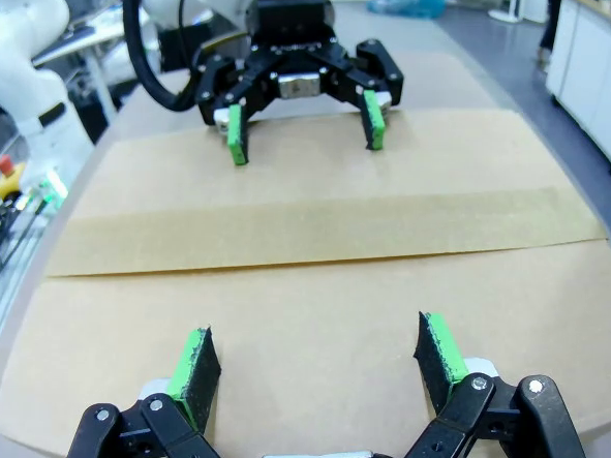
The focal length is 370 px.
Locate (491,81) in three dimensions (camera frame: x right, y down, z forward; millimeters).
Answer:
(1301, -1045, 2281)

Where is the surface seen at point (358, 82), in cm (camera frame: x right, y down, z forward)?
(3.8, -10.6, 25.6)

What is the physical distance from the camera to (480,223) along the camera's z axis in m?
0.186

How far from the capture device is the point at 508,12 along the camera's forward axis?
347.5 centimetres

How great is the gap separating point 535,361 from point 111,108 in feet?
5.651

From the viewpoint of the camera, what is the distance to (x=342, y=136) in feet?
0.875

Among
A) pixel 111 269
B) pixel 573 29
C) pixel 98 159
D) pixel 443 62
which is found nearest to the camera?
pixel 111 269

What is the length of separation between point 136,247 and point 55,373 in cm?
8.3

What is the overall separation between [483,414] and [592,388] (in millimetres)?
84

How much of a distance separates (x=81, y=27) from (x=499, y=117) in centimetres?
202.4

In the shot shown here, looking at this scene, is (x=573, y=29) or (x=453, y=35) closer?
(x=573, y=29)

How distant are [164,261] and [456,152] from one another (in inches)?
7.45

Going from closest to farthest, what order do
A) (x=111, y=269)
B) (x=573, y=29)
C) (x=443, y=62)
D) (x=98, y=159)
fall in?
(x=111, y=269) < (x=98, y=159) < (x=443, y=62) < (x=573, y=29)

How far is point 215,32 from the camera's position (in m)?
1.327

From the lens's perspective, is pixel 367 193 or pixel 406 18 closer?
pixel 367 193

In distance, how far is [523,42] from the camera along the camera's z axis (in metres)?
2.879

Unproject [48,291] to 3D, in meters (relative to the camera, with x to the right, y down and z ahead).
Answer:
(-0.146, 0.034, 0.177)

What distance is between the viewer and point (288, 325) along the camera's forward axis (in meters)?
0.155

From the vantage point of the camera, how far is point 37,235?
0.550m

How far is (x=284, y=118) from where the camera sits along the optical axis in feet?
0.954

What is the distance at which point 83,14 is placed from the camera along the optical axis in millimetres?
2881

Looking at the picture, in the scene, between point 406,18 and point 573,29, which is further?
point 406,18

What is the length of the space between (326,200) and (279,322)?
0.258 feet
